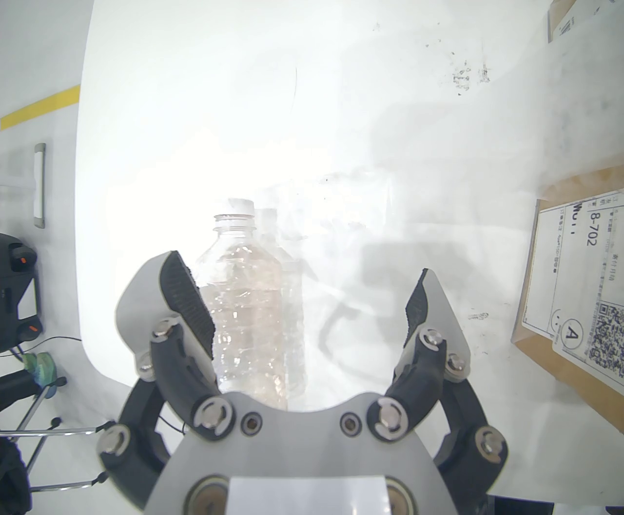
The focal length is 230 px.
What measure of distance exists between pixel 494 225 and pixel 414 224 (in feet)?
0.171

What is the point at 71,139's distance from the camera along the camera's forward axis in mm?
1131

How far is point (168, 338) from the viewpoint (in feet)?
0.241

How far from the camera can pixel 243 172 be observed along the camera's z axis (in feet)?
0.663

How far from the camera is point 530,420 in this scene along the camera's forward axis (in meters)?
0.158

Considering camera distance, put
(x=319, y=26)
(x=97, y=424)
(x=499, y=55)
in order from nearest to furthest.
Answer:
(x=499, y=55) → (x=319, y=26) → (x=97, y=424)

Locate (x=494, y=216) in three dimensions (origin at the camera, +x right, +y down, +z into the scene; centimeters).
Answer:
(13.0, -3.0, 15.4)

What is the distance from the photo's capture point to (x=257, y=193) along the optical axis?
7.90 inches

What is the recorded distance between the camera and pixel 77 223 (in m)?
0.271

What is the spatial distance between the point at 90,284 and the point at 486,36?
17.68 inches

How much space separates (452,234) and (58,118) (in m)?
1.923

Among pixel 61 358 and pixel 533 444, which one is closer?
pixel 533 444

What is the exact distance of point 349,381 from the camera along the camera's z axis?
0.637 feet

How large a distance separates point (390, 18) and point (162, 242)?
275 mm

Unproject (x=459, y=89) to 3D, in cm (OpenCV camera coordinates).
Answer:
(10.7, -11.7, 15.1)

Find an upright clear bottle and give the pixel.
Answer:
[244, 301]

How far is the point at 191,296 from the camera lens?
9.8 centimetres

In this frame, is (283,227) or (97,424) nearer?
(283,227)
